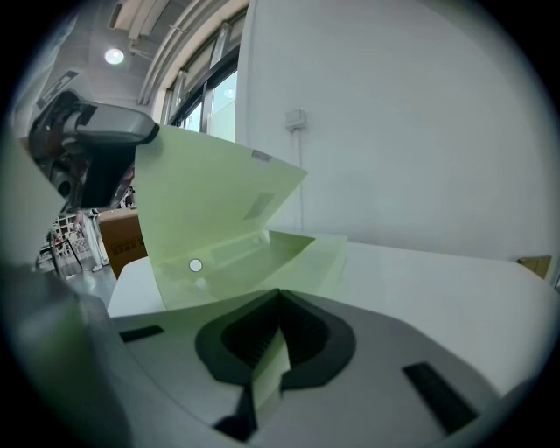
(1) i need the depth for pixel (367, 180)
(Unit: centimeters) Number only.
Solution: 40.1
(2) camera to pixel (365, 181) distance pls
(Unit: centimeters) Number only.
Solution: 40.7
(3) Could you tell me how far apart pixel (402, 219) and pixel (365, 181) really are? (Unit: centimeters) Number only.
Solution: 18.7
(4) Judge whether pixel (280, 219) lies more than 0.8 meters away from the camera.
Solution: no
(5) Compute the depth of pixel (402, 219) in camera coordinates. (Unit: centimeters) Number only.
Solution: 35.8
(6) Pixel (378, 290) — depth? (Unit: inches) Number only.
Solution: 7.2
